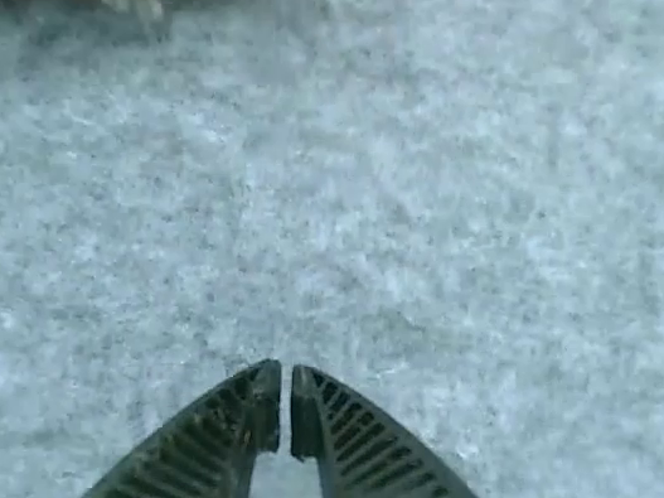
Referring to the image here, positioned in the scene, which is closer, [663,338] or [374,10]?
[663,338]

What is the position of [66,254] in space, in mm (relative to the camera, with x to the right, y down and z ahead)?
(-69, 1, 147)

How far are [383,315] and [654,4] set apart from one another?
0.11 meters

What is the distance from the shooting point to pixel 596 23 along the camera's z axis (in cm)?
15.5

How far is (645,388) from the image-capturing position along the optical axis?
0.441 feet

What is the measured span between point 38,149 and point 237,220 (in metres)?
0.06

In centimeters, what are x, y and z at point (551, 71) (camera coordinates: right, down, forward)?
(5.8, -4.7, 15.3)

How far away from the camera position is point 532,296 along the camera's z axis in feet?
0.46

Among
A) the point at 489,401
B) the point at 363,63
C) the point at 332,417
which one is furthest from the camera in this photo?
the point at 363,63

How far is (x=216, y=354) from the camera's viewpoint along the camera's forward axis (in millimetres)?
140

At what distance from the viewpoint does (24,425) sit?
138 mm

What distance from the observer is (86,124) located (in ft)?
0.51

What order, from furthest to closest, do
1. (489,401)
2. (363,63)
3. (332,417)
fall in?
(363,63), (489,401), (332,417)

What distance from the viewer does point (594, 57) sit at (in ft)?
0.50

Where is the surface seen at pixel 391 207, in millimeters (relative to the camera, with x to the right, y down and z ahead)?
(15, -11, 146)

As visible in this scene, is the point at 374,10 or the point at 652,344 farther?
the point at 374,10

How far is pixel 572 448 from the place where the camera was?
13.2 centimetres

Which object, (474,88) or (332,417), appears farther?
(474,88)

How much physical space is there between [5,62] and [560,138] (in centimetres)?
15.1

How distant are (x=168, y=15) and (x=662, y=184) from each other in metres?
0.14

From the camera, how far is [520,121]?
150mm

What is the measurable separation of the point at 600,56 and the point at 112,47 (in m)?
0.13
